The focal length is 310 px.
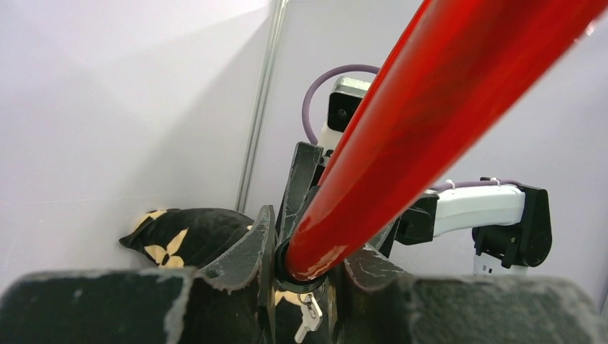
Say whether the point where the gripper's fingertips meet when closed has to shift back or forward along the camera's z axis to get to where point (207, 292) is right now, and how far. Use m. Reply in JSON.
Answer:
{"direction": "back", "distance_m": 0.107}

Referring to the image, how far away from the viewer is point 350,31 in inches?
37.20

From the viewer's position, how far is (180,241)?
760 mm

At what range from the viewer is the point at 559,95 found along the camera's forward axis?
2.311 ft

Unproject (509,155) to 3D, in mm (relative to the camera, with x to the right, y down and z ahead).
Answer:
(488, -42, 748)

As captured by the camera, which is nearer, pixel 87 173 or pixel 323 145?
pixel 323 145

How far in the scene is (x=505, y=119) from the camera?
2.464ft

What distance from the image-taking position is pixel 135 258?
806 millimetres

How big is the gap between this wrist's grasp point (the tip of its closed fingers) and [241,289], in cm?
9.1

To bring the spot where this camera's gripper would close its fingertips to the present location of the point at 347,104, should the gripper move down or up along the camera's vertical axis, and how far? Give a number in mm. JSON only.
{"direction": "up", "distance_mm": 72}

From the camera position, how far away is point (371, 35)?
917 millimetres

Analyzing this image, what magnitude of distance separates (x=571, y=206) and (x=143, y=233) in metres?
1.02

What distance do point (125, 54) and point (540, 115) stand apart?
957mm

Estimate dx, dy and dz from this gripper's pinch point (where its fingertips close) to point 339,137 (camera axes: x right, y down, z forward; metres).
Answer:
(0.027, -0.048, 0.107)

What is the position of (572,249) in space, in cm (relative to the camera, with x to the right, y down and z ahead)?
(59.8, 17.2, 69.5)

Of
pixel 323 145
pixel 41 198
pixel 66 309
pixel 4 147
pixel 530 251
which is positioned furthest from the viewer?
pixel 41 198

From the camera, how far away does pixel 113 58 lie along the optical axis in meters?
0.65

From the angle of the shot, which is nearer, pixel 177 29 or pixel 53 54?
pixel 53 54

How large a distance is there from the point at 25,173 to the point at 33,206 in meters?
0.07

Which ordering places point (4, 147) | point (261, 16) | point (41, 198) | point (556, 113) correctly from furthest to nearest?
point (261, 16), point (556, 113), point (41, 198), point (4, 147)

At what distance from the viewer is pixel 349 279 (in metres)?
0.07

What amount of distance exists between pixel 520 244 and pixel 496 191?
0.10m

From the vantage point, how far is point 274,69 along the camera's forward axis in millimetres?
1068

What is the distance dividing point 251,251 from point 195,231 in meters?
0.74

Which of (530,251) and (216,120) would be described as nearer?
(530,251)

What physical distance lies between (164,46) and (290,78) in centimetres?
41.2

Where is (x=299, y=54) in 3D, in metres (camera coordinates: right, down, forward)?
(-0.031, -0.395, 1.026)
